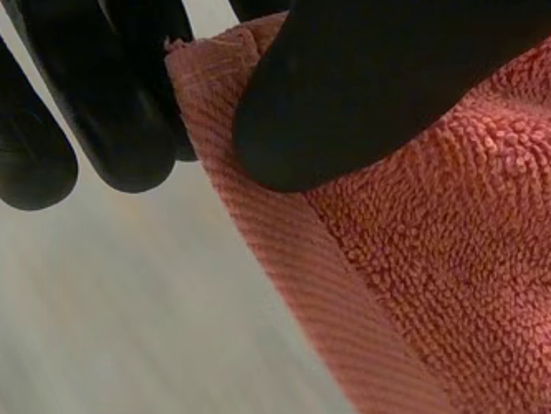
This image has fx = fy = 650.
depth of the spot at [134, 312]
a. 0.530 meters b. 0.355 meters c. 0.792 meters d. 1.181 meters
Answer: a
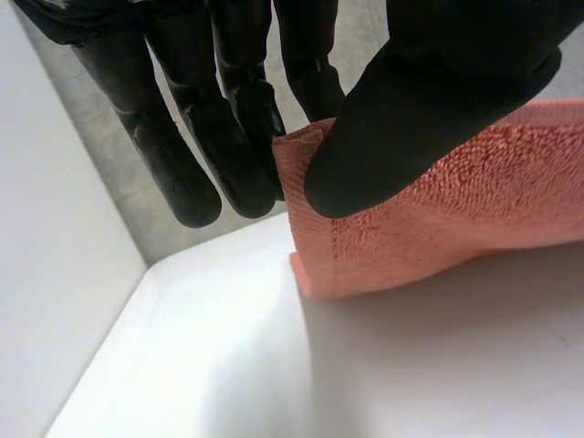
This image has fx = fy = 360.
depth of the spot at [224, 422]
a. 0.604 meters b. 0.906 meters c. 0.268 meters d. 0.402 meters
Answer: c
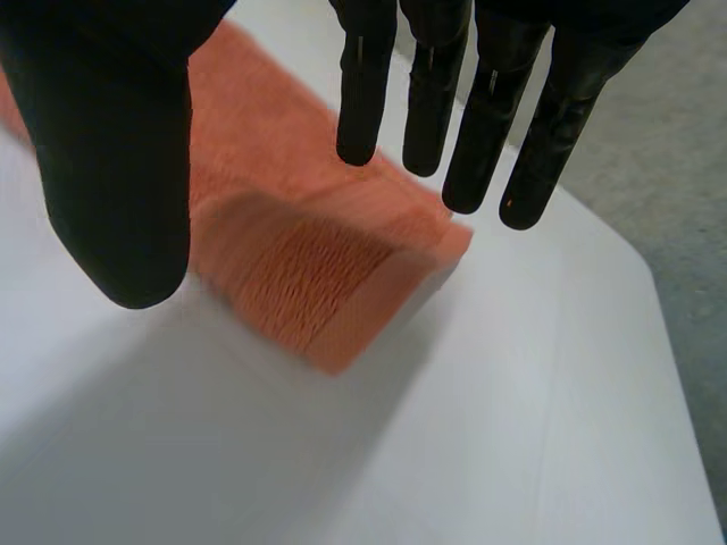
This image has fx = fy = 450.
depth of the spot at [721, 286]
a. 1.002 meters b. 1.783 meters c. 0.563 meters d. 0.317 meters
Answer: c
